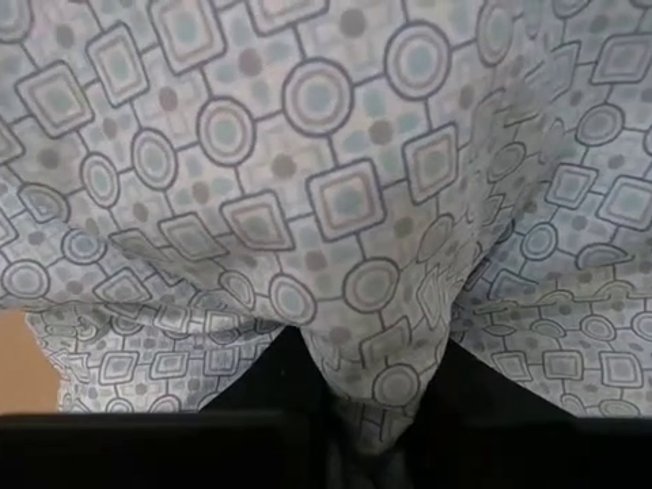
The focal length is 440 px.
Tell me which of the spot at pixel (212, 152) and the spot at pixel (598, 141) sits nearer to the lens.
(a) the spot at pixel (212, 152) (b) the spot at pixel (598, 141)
(a) the spot at pixel (212, 152)
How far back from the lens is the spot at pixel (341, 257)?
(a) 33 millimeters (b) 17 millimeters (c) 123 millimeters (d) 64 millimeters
(d) 64 millimeters
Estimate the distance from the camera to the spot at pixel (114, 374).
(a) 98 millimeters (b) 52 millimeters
(a) 98 millimeters
